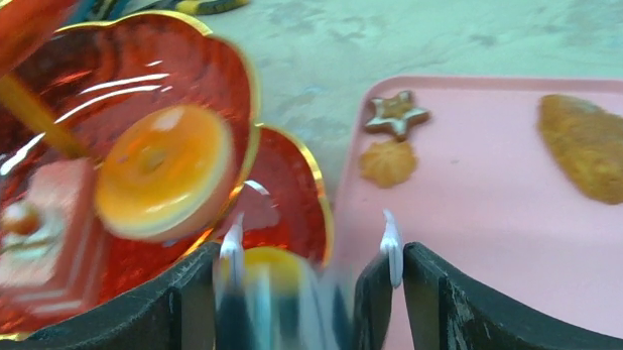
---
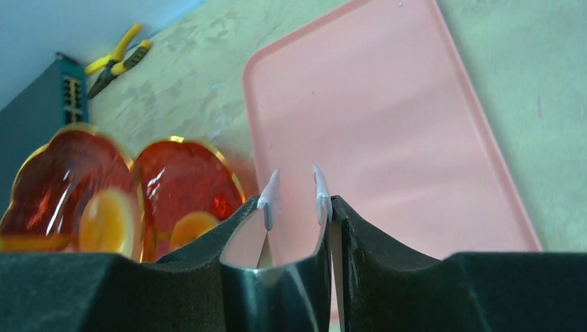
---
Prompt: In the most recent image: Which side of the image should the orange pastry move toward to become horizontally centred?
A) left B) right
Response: B

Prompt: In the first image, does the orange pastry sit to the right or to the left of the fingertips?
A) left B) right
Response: B

